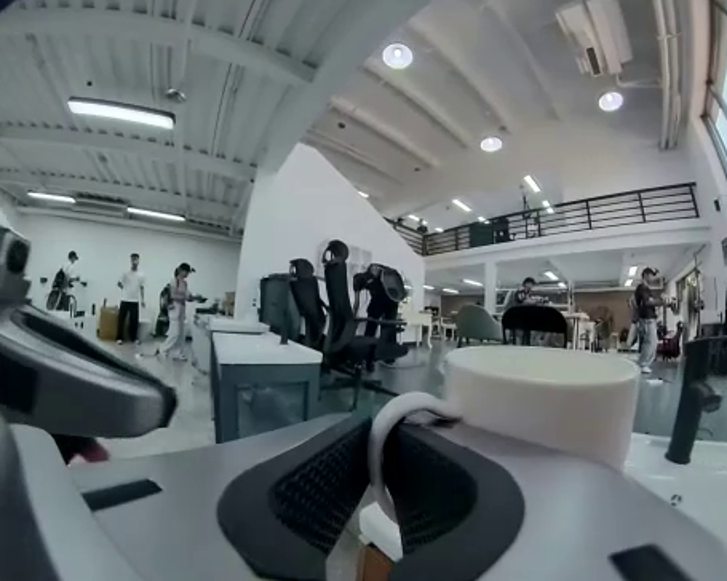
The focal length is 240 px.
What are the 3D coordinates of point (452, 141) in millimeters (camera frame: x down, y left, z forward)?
(-4456, -2596, 6251)

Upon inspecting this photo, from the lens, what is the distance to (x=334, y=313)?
61.86 inches

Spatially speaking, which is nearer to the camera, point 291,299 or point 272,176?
point 291,299

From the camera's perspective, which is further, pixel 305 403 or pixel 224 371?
pixel 305 403

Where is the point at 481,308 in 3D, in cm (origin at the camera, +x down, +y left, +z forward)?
(13.5, -87.5, 167.1)

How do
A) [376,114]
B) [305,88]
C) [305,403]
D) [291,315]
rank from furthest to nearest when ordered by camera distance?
[376,114]
[291,315]
[305,88]
[305,403]

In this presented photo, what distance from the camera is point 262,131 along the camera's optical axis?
2.314m

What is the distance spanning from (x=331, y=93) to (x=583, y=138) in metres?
6.436

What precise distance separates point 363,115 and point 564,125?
5.240 metres

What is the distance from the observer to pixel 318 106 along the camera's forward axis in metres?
1.667

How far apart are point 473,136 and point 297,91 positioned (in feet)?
20.593

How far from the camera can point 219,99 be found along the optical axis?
5.858ft

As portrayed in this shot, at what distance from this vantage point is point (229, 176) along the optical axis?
113.37 inches

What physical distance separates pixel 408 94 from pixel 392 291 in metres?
5.204

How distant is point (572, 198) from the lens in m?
4.440

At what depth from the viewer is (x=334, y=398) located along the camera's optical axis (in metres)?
1.663

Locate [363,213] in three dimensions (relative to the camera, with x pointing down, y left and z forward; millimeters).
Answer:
(-1482, 8, 4514)

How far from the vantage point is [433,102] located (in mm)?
5001

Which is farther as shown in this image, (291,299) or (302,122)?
(291,299)

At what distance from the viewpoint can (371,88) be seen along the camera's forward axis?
4793mm

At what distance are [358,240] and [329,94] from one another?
283.5 cm

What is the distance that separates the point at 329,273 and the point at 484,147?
18.124ft

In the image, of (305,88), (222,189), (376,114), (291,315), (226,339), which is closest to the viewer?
(226,339)
